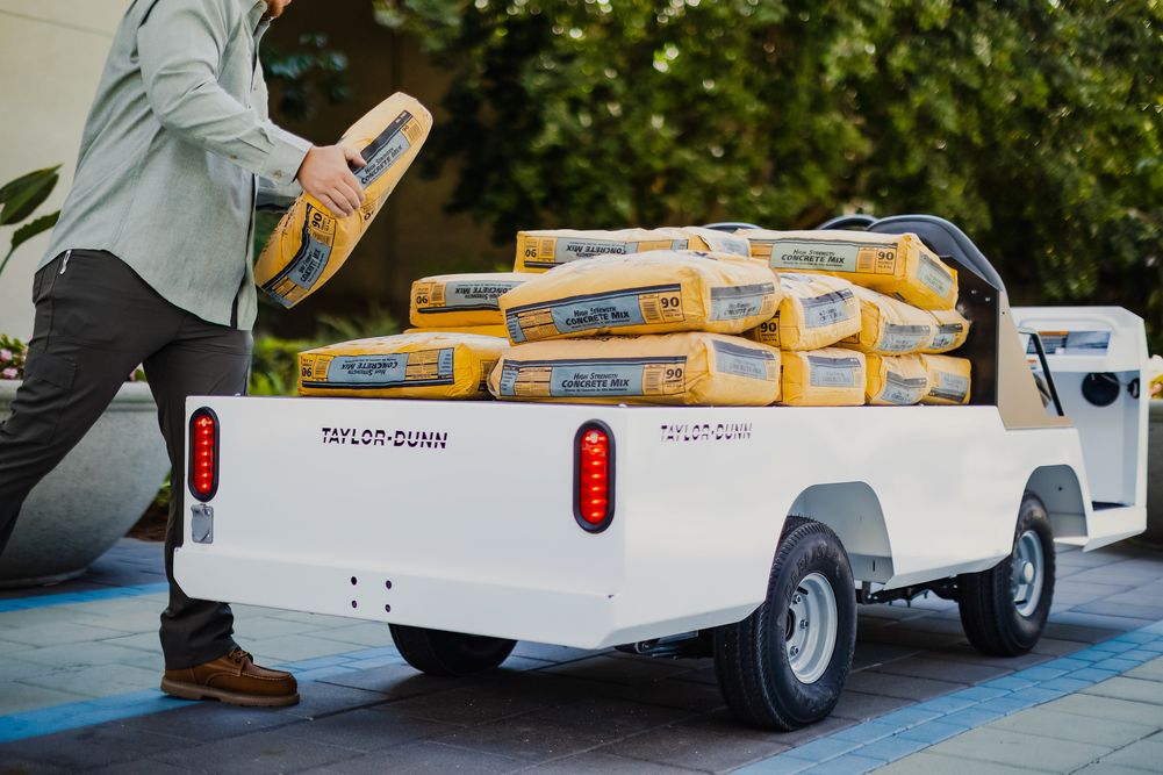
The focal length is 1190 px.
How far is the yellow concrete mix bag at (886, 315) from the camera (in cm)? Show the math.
Opposite edges: (856, 295), (934, 321)
Physical size ≈ 28.9 cm
Apparent size = √((934 − 856)² + (321 − 295)²) = 82 px
Distance = focal length × physical size ÷ apparent size = 1190 × 28.9 ÷ 82 = 419.4 cm
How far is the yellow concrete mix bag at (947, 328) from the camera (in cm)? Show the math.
Opposite edges: (947, 310), (947, 351)
Physical size ≈ 16.0 cm
Apparent size = 351 − 310 = 41 px
Distance = focal length × physical size ÷ apparent size = 1190 × 16.0 ÷ 41 = 464.4 cm
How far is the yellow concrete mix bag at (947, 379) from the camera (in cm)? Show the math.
Opposite edges: (921, 362), (970, 362)
Physical size ≈ 18.4 cm
Apparent size = 970 − 921 = 49 px
Distance = focal length × physical size ÷ apparent size = 1190 × 18.4 ÷ 49 = 446.9 cm
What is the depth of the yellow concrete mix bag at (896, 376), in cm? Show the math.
Opposite edges: (867, 379), (927, 379)
Physical size ≈ 21.1 cm
Apparent size = 927 − 867 = 60 px
Distance = focal length × physical size ÷ apparent size = 1190 × 21.1 ÷ 60 = 418.5 cm
